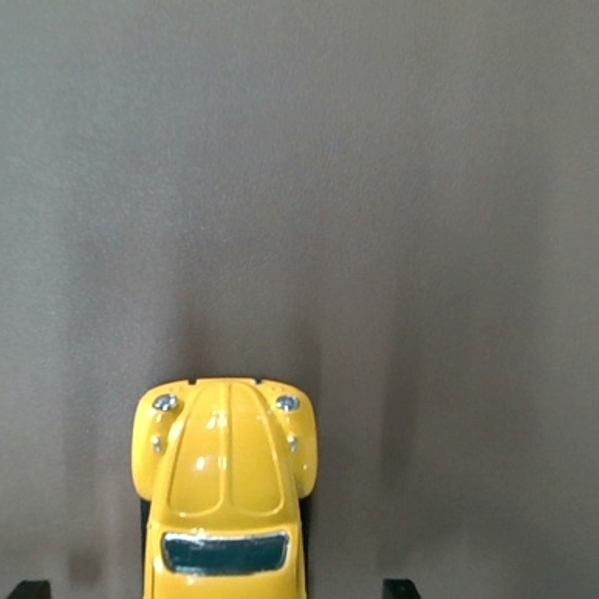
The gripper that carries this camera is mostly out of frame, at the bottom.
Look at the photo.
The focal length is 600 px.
The hand-frame displacement from the fingertips to the yellow beetle car at (225, 446) is 0.3 cm to the right, 4.5 cm up and 1.7 cm back.
